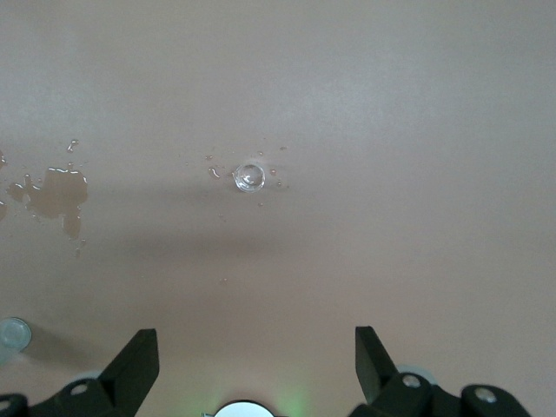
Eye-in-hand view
less depth (the spot at pixel (201, 20) vs the spot at pixel (420, 342)) - The spot at pixel (201, 20)
less depth (the spot at pixel (22, 307) vs the spot at pixel (306, 14)) - The spot at pixel (306, 14)
the spot at pixel (152, 139) distance from lens - 60.9 centimetres
measured distance the spot at pixel (22, 307) to the spot at pixel (18, 70) - 45.9 centimetres
depth at the spot at pixel (18, 70) - 58.8 centimetres
distance from camera to the spot at pixel (490, 254) - 64.9 centimetres
